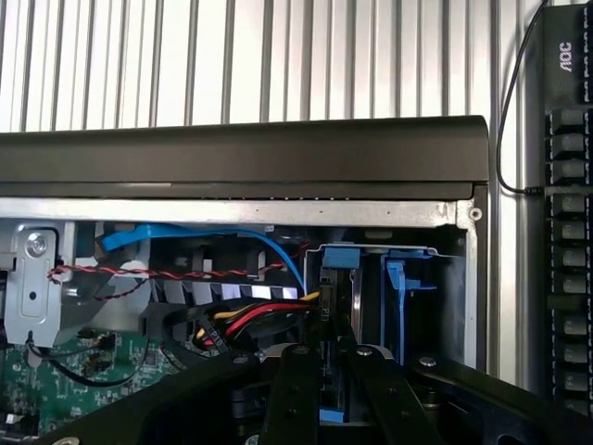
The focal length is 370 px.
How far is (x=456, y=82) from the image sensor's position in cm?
31.9

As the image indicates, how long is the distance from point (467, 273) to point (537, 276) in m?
0.189

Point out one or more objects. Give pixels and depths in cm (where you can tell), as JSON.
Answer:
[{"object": "disk", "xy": [339, 257], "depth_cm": 16.5}, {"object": "blue cable", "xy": [180, 231]}, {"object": "open computer case", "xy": [241, 158], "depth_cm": 16.4}]

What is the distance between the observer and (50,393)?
0.356 metres

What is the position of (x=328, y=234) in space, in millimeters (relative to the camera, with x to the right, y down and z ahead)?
(15, 4, 175)

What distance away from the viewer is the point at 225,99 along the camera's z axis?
36.1 cm

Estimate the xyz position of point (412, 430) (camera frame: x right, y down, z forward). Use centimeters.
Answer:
(2.2, 3.9, 6.9)

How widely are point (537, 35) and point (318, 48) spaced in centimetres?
18.4

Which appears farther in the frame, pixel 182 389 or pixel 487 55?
pixel 487 55

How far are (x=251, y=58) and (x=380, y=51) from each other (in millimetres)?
124

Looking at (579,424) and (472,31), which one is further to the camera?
(472,31)

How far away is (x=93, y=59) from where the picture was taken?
1.293 ft

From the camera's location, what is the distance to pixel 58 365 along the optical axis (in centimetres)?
32.7

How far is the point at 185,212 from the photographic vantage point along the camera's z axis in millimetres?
169

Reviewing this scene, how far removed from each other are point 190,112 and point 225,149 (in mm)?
230

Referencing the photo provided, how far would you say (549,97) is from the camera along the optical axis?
28.0 cm

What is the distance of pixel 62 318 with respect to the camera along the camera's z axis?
10.35 inches

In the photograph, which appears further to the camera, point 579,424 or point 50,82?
point 50,82
